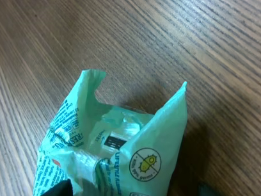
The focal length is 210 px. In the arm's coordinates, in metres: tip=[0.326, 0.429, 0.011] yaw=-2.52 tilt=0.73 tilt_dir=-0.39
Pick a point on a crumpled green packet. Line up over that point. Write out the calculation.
Crumpled green packet: at (107, 169)
Spot straight below the gripper: (133, 190)
Error right in the image ≈ 0.001 m
Error up in the image ≈ 0.012 m
Image right, in the arm's axes = (cos(yaw), sin(yaw)) = (cos(-2.52), sin(-2.52)) = (-0.813, -0.582)
Image up, in the arm's axes = (-sin(yaw), cos(yaw)) = (0.582, -0.813)
Move = error right × image right + error up × image up = 0.001 × (-0.813, -0.582) + 0.012 × (0.582, -0.813) = (0.006, -0.010) m
Target = tip + move = (0.326, 0.429) + (0.006, -0.010) = (0.332, 0.419) m
Distance to move = √(0.006² + (-0.010)²) = 0.012 m
Lined up already (within 0.02 m)? 0.012 < 0.02, so yes
